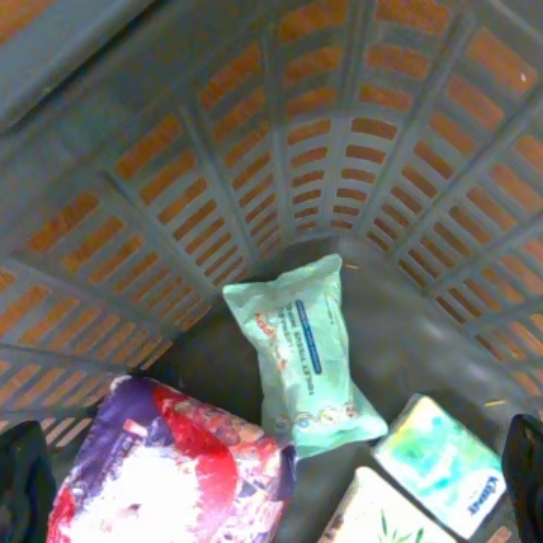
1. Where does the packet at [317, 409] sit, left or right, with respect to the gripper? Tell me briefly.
The packet at [317, 409]? right.
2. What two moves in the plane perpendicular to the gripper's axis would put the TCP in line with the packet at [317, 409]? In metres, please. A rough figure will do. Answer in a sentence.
The gripper should go 0.02 meters to the right and 0.14 meters down.
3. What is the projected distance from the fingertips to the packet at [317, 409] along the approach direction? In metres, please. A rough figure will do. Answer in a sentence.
The packet at [317, 409] is 0.16 meters ahead.
